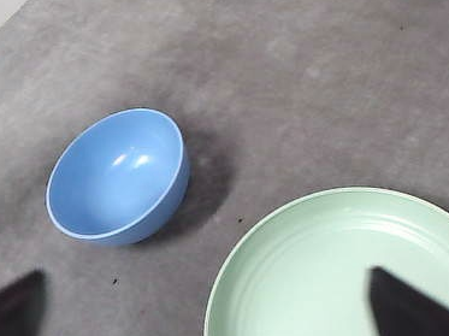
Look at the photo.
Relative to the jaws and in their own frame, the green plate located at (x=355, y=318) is 4 inches to the right, 7 inches down and 8 inches forward.
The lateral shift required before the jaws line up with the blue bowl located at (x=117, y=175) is 3 inches to the left.
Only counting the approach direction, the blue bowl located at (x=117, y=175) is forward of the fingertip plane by 15 inches.
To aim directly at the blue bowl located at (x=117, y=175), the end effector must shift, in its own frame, down.
